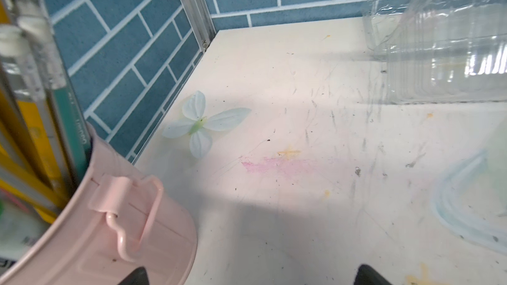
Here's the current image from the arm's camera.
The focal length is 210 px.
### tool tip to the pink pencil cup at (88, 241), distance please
0.073 metres

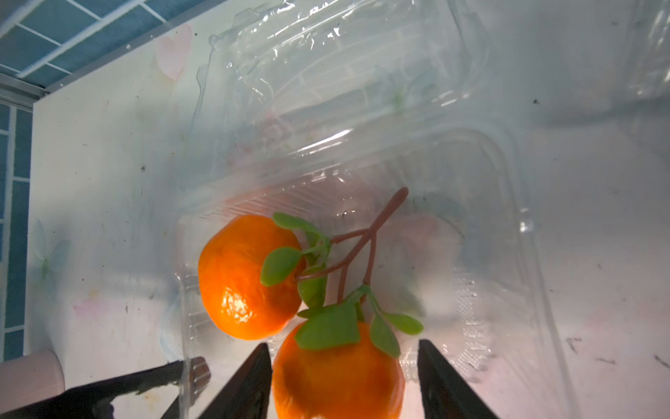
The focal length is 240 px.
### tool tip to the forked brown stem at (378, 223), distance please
0.074 metres

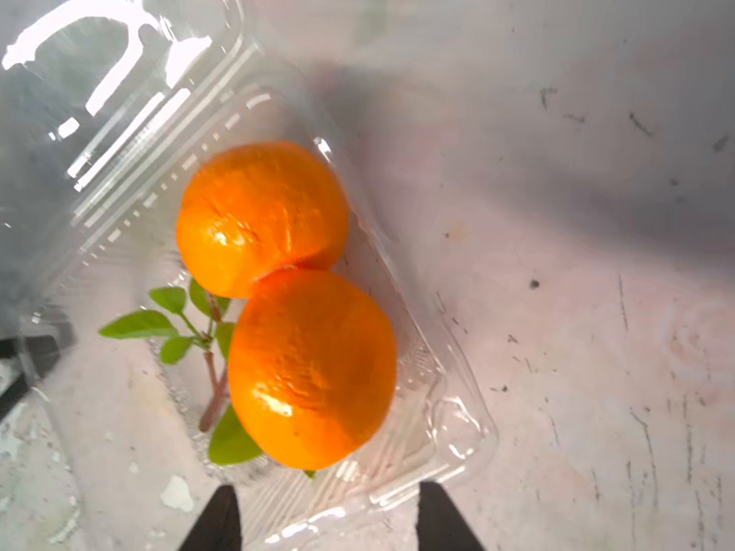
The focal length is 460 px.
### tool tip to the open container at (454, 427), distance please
0.104 metres

